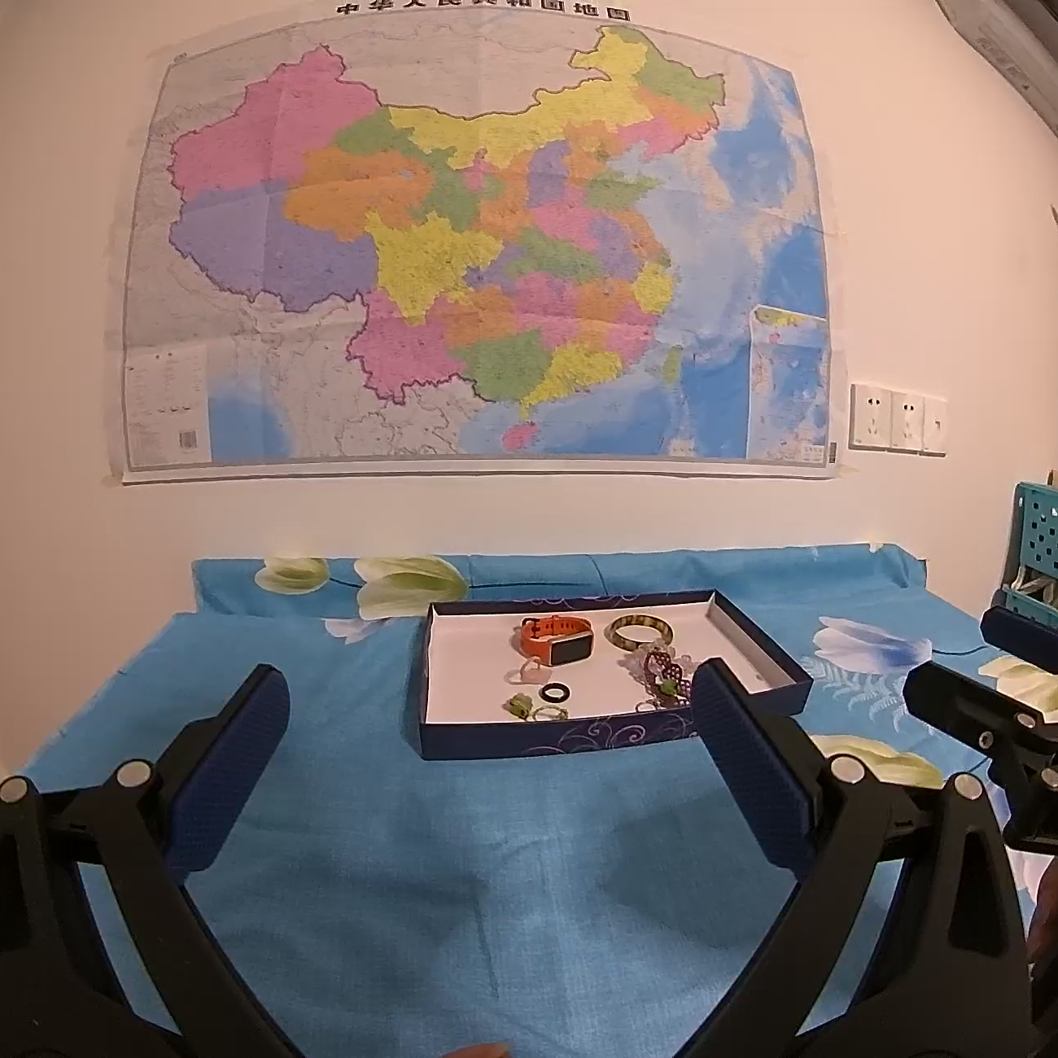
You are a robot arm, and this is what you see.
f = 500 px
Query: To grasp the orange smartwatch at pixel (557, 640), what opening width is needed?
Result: 64mm
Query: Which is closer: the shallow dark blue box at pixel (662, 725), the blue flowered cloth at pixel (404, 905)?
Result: the blue flowered cloth
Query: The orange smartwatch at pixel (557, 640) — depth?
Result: 411mm
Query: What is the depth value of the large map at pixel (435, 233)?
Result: 467mm
